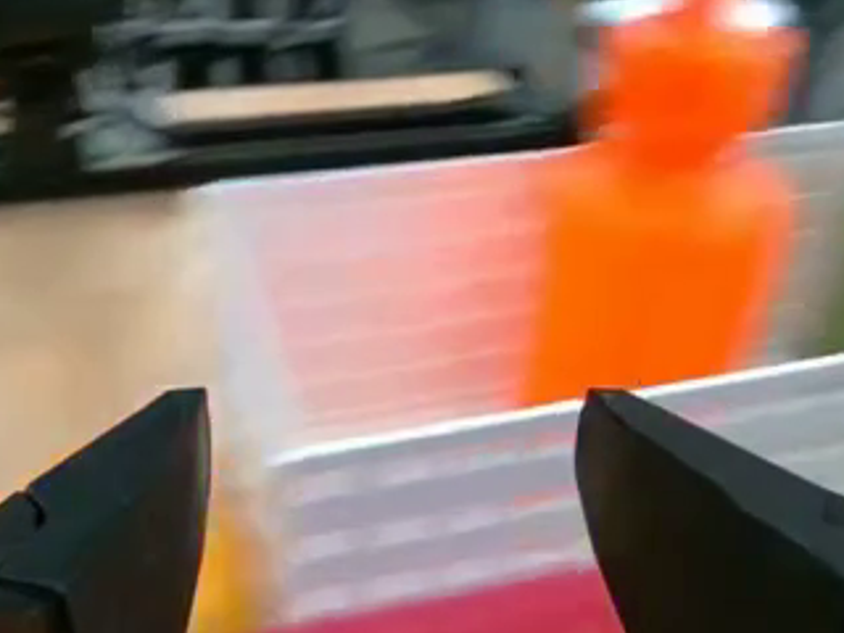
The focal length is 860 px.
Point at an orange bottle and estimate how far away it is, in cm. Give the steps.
Location: (673, 217)
Edges: (547, 179), (792, 197)
Size in pixels = sqrt((792 - 547)**2 + (197 - 179)**2) = 246 px
Actual size ~ 7.2 cm
Depth = focal length * actual size / size in pixels = 860 * 7.2 / 246 = 25.2 cm
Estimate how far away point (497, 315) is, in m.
0.354
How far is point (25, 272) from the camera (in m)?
0.487
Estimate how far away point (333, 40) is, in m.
2.180
